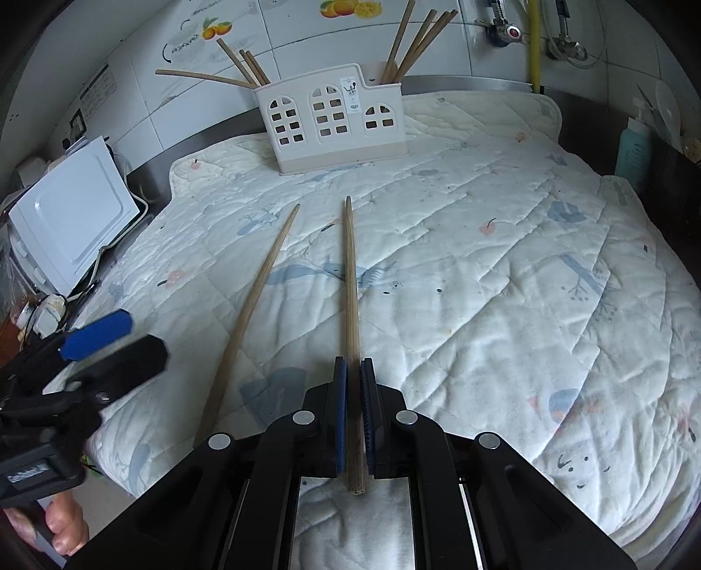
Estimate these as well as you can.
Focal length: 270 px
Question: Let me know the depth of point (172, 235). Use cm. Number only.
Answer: 31.9

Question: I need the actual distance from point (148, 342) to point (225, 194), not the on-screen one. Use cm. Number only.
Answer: 34.7

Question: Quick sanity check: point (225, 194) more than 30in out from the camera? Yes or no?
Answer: no

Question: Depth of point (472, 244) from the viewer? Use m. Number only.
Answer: 0.178

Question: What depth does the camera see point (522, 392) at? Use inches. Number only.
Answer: 4.0

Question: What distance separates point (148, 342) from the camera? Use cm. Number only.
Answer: 9.3

